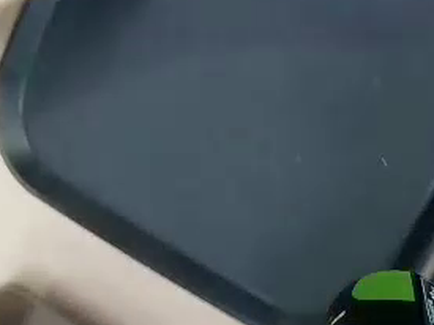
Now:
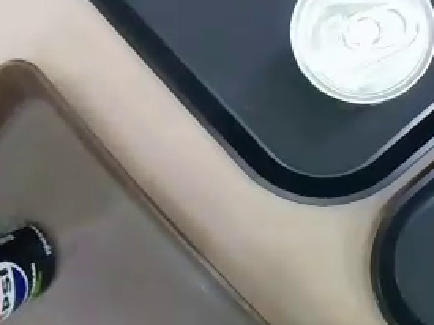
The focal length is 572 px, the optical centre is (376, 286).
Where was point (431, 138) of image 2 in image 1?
[430, 237]
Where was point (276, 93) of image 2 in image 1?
[258, 243]
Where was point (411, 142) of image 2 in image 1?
[411, 249]
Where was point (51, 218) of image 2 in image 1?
out of view
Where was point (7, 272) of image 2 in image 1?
out of view
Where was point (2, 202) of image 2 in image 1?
out of view
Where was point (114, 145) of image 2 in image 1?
out of view
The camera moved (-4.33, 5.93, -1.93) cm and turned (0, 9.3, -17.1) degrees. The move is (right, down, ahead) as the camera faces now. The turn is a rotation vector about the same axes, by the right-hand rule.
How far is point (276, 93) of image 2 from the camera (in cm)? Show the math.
Match in image 1: (258, 243)
Lens distortion: too large to triangulate
Depth by eye ≈ 29.9 cm
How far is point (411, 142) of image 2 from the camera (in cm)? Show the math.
Match in image 1: (411, 249)
Lens distortion: small
Without the rotation = (411, 249) rotated by (0, -9.3, 17.1) degrees = (329, 247)
Disparity in y = 247 − 142 = 105 px
Pixels from centre = 247 − 286 = -39 px
Depth = (focal length × move down − pixels from centre × move ahead) ÷ disparity = (572 × 5.93 − (-39) × (-1.93)) ÷ 105 = (3391.96 − 75.27) ÷ 105 = 3316.69 ÷ 105 = 31.6 cm
